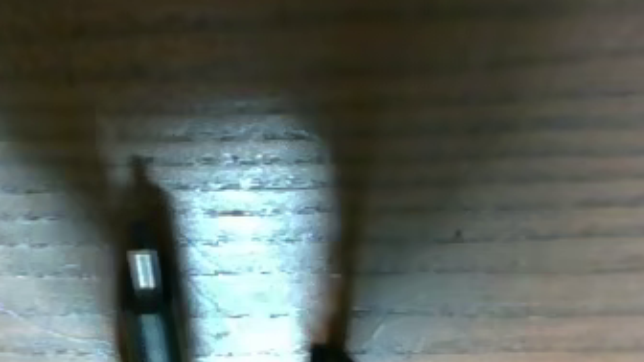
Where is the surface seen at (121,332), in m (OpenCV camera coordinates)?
(-0.028, 0.021, 0.084)

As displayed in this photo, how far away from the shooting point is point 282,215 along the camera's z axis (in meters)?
0.075

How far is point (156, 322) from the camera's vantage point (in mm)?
80

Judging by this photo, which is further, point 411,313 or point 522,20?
point 411,313

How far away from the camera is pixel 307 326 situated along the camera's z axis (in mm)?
88

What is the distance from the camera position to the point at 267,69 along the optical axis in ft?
0.206

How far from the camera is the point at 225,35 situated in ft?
0.196

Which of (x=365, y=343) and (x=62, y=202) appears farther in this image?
(x=365, y=343)

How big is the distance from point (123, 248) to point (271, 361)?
3.0 centimetres

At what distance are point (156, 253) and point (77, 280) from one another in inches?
0.48

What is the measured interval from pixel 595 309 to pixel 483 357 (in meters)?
0.016

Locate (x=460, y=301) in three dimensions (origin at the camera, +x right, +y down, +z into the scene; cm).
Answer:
(1.8, 1.6, 8.8)

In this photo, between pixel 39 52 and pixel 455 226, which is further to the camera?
pixel 455 226

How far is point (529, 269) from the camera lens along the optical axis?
8.6cm

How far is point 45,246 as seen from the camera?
73 mm

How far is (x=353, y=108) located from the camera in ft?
0.220

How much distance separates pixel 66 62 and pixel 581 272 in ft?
0.226

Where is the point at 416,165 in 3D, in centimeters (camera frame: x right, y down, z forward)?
(1.0, -0.2, 7.3)

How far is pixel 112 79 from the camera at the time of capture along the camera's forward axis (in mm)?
61

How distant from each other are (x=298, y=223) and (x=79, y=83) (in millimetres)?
31
